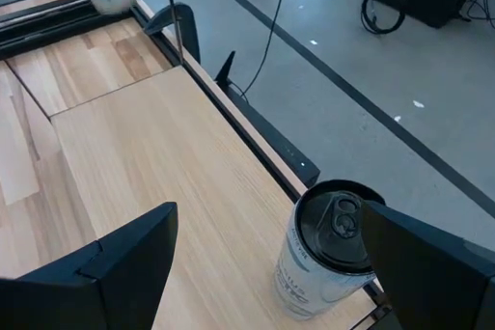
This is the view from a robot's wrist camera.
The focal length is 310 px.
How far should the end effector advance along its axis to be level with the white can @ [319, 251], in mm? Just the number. 35
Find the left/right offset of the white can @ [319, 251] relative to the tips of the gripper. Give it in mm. 29 to the right
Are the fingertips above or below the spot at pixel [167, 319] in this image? above
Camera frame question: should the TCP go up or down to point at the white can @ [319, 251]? down
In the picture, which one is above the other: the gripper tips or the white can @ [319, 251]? the gripper tips
